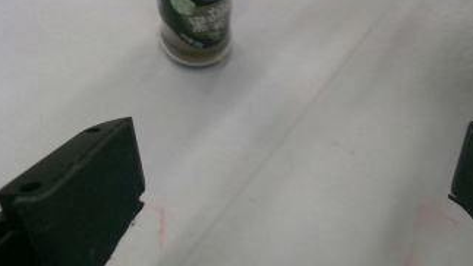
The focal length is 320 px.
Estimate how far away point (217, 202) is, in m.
0.159
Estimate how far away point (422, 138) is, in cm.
20.2
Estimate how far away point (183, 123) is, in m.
0.172
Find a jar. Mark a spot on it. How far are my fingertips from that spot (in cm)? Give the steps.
Where the fingertips would meet: at (292, 147), depth ~ 10.8 cm
Jar: at (194, 22), depth ~ 15.3 cm
Forward = object depth - fingertip depth = 15.3 - 10.8 = 4.5 cm
Right of the fingertips ~ -4.6 cm
Down from the fingertips ~ -6.3 cm
Total distance = sqrt(forward**2 + right**2 + down**2) = sqrt(4.5**2 + (-4.6)**2 + (-6.3)**2) = 9.0 cm
